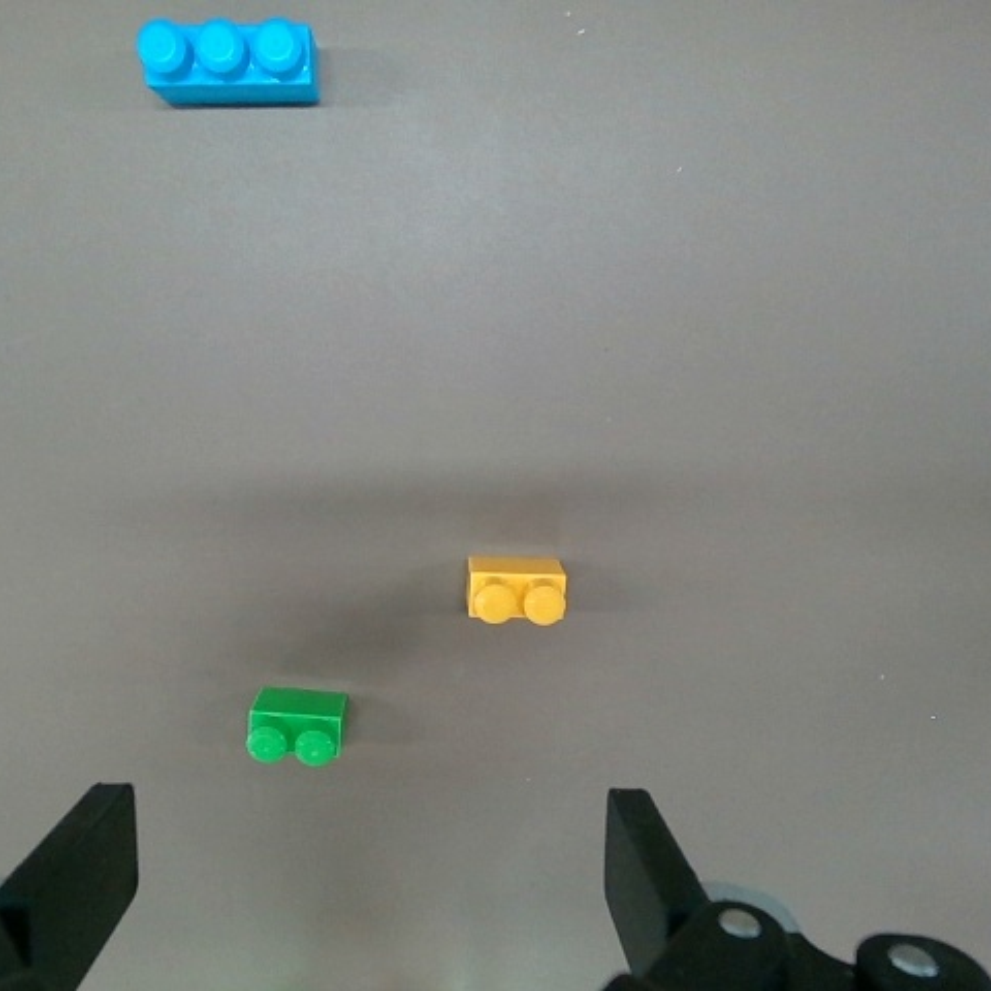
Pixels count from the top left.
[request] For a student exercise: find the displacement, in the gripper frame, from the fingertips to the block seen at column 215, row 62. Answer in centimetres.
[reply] left: 10.7 cm, up: 28.3 cm and forward: 30.5 cm
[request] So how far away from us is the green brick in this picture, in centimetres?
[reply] 54.2 cm
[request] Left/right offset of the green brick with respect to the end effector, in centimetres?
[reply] left: 7.4 cm
